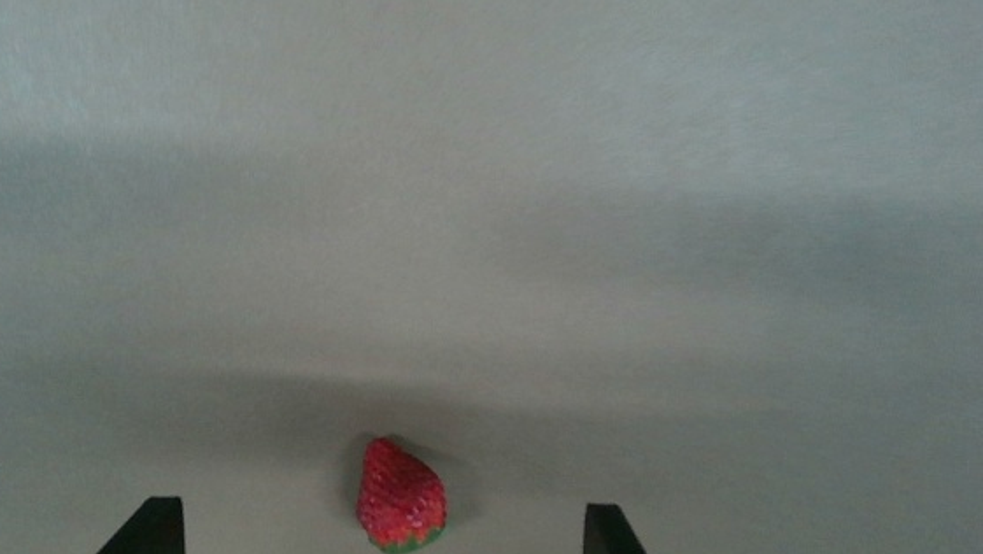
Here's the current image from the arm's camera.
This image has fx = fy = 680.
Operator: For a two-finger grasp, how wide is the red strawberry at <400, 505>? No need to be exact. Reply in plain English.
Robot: 28 mm wide.
